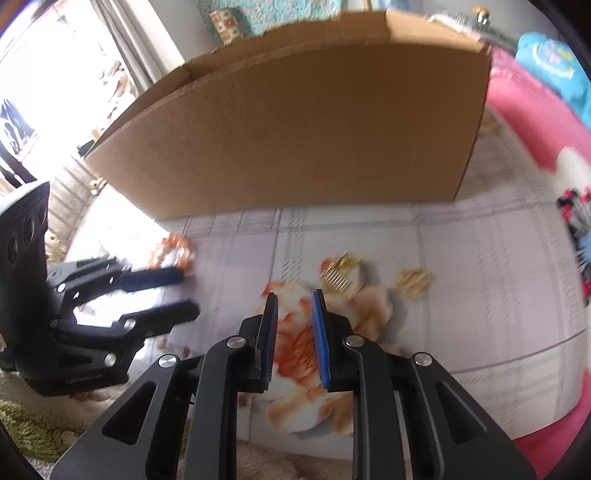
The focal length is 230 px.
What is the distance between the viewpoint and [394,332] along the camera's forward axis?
12.3 cm

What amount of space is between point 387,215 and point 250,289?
117mm

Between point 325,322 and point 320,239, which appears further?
point 320,239

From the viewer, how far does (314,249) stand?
0.546 feet

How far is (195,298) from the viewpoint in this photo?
0.176m

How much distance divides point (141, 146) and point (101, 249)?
0.795 ft

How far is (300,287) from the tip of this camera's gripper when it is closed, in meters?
0.028

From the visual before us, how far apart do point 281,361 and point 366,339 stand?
7.6 centimetres

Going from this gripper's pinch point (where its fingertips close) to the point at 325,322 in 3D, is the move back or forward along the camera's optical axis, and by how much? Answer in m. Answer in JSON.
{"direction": "back", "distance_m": 0.038}

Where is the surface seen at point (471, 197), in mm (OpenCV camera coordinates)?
(142, -38, 136)

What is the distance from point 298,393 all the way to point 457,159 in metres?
0.175

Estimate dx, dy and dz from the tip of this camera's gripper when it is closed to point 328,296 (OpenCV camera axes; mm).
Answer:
(23, -3, 17)

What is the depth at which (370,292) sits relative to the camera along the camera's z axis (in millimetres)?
139

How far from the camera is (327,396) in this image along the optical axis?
0.380ft

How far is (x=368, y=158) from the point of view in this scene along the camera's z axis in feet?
0.403

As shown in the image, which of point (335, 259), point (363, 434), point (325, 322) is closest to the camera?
point (363, 434)

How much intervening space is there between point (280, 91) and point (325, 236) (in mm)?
108

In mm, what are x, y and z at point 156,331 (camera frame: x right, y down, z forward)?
(-65, 41, 88)

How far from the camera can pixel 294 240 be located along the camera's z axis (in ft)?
0.575

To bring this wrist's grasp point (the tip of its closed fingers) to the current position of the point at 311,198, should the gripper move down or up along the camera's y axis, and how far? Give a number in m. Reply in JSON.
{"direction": "up", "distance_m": 0.072}

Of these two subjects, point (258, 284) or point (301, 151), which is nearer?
point (301, 151)

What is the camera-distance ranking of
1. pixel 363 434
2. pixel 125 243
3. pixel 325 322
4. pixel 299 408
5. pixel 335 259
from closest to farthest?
1. pixel 363 434
2. pixel 325 322
3. pixel 299 408
4. pixel 335 259
5. pixel 125 243

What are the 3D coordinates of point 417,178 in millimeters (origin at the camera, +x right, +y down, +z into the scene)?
(81, -43, 129)

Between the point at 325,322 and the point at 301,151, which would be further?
the point at 301,151

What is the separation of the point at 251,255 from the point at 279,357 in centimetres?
8.2

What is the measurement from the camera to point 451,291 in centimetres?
11.9

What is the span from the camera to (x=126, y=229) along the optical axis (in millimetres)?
257
